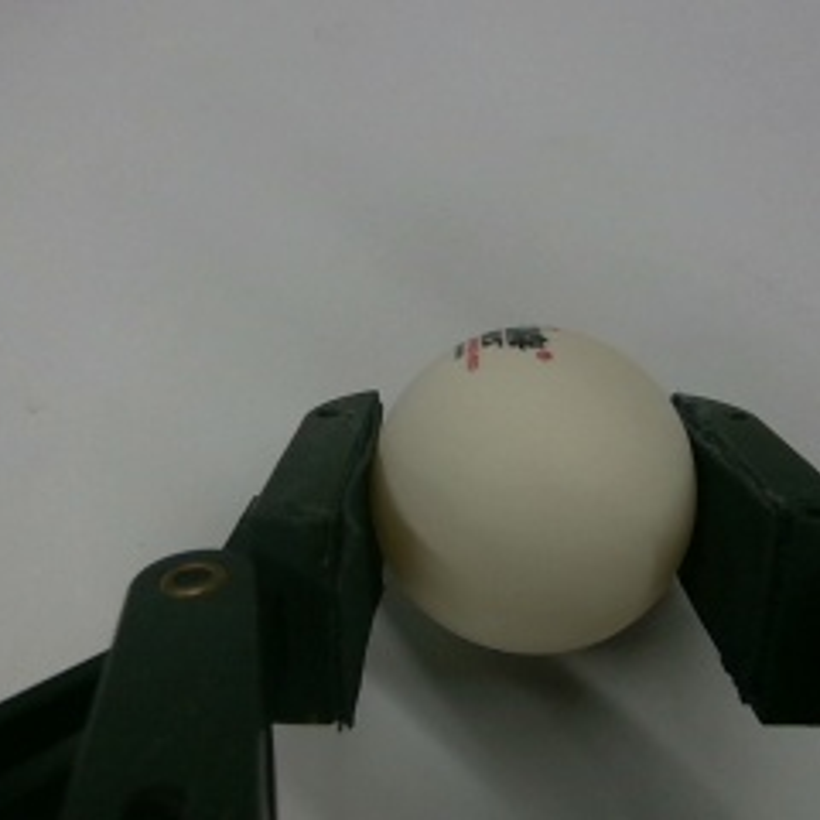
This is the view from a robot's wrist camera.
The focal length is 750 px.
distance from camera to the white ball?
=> Looks like 70 mm.
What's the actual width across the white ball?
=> Looks like 34 mm.
